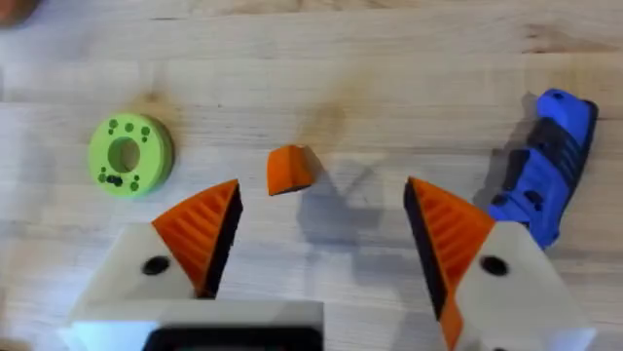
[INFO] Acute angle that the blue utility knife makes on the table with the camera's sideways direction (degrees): 66
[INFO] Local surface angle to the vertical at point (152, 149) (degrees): 89
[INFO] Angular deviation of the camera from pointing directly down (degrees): 11
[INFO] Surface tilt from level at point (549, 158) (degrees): 15
